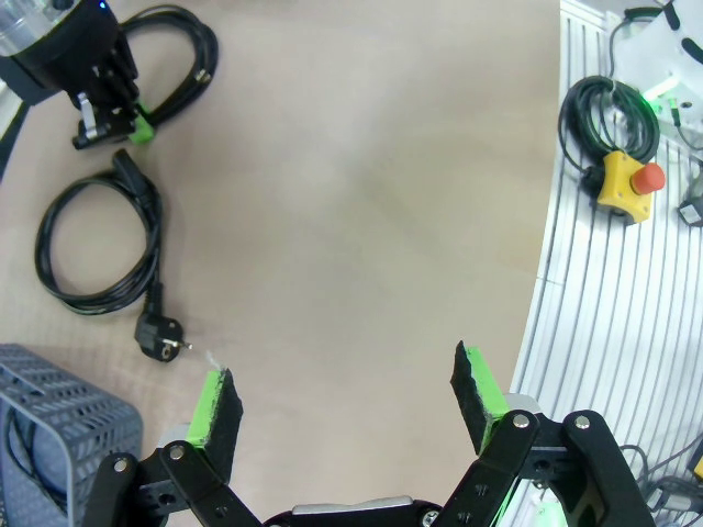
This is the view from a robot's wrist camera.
<question>Between point (104, 316) and point (55, 394), what's closest to the camera?</question>
<answer>The nearer to the camera, of point (104, 316) and point (55, 394), is point (55, 394).</answer>
<question>Estimate how far from the lens point (631, 32) is.</question>
<answer>In this image, the depth of point (631, 32) is roughly 19.4 inches.</answer>
<question>what depth is point (136, 176) at</question>
<answer>The camera is separated from point (136, 176) by 12.3 inches.</answer>
<question>Of the two, point (122, 497) and point (509, 331), which one is farther back?</question>
<answer>In this photo, of point (122, 497) and point (509, 331), the more distant one is point (509, 331).</answer>
<question>Depth of point (607, 130) from the viewer?</question>
<answer>In this image, the depth of point (607, 130) is roughly 19.4 inches.</answer>
<question>Report the point-to-point distance between point (631, 32) and point (55, 394).</question>
<answer>The distance separating point (631, 32) and point (55, 394) is roughly 37.2 inches.</answer>
<question>Please determine how far apart point (136, 176) and point (122, 497) are.</question>
<answer>The real-world distance between point (136, 176) and point (122, 497) is approximately 12.2 inches.</answer>
